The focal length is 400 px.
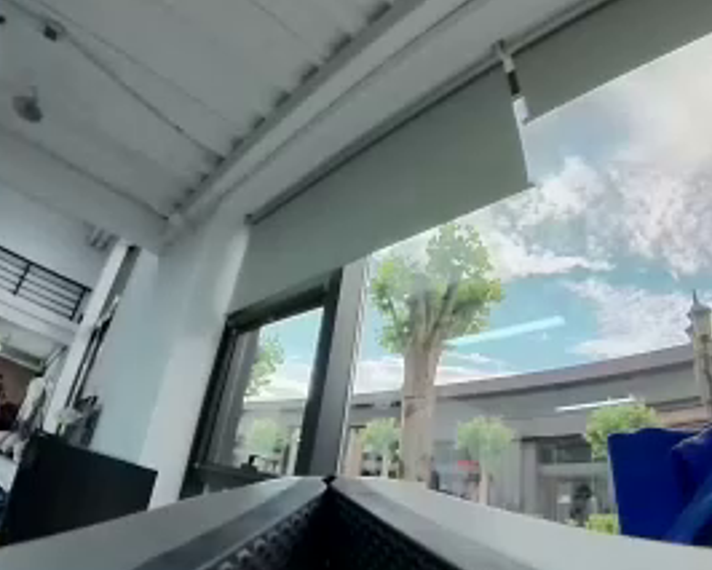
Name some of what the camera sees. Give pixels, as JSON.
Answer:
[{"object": "cloth", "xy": [691, 475]}]

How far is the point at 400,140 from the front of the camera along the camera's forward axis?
175.3 centimetres

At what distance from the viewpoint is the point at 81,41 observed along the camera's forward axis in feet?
5.756

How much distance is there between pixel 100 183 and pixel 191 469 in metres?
2.419

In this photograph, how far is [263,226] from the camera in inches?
96.74

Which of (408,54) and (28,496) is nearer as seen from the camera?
(28,496)

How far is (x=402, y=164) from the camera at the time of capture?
163.8 centimetres

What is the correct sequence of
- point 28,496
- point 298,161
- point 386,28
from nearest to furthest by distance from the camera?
point 28,496 < point 386,28 < point 298,161

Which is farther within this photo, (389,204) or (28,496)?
(389,204)

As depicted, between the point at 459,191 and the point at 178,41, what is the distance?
1.650 m

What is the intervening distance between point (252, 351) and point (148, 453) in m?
0.775

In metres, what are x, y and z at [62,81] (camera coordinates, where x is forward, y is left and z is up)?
(1.991, 1.810, 1.280)

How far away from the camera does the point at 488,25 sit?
54.84 inches

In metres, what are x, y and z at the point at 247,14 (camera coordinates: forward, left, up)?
(1.667, 0.500, 1.295)

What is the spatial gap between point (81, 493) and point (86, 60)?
225.7 cm

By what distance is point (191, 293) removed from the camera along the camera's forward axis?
2.206m

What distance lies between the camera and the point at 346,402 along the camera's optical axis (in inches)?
57.12

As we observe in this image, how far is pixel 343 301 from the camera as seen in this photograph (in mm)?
1610
